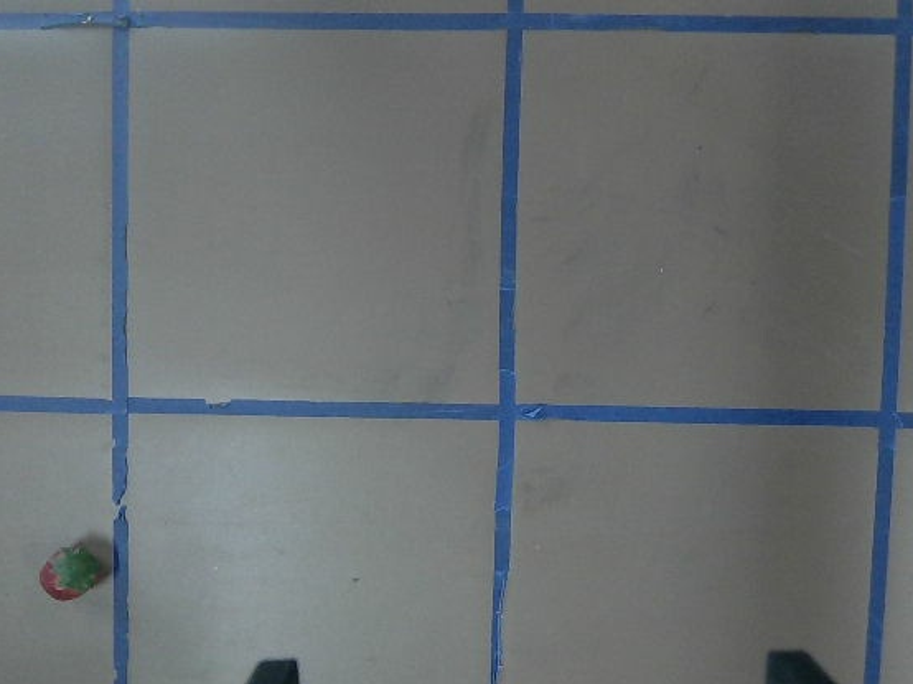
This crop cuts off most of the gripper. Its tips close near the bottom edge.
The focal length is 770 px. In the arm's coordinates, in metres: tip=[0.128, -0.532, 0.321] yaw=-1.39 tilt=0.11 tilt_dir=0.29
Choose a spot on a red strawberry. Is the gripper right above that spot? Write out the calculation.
Red strawberry: pixel (74, 569)
Going straight down, the gripper lands at: (502, 491)
Offset right in the picture ≈ -0.260 m
Offset up in the picture ≈ -0.039 m
Picture right, in the arm's axes = (cos(yaw), sin(yaw)) = (cos(-1.39), sin(-1.39)) = (0.180, -0.984)
Picture up, in the arm's axes = (-sin(yaw), cos(yaw)) = (0.984, 0.180)
Move = offset right * picture right + offset up * picture up = -0.260 * (0.180, -0.984) + (-0.039) * (0.984, 0.180) = (-0.085, 0.249) m
New position = tip + move = (0.128, -0.532) + (-0.085, 0.249) = (0.043, -0.283) m
Distance to move = sqrt((-0.085)^2 + 0.249^2) = 0.263 m
Lined up (within 0.02 m)? 0.263 >= 0.02, so no
